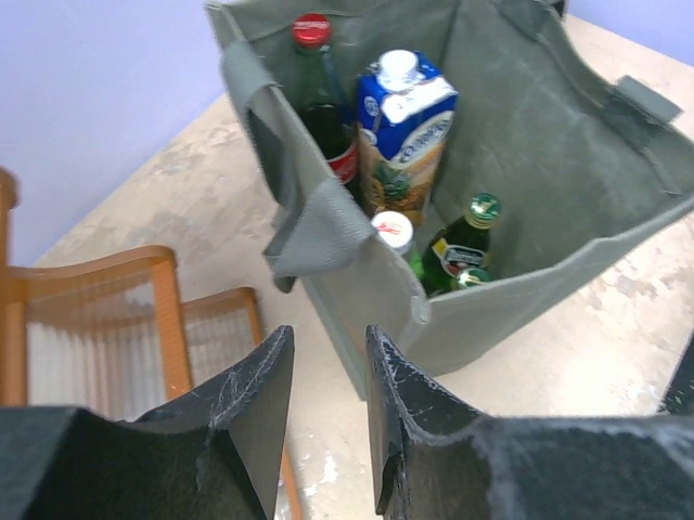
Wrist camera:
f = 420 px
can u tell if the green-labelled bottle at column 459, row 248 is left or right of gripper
Right

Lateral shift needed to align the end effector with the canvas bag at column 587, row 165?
Right 18.6 centimeters

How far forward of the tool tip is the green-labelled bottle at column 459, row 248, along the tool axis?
~18.8 centimeters

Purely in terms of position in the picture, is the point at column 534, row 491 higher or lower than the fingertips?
Lower

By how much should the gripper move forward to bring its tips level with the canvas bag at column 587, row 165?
~18.4 centimeters

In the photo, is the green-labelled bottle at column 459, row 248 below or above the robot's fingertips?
Above

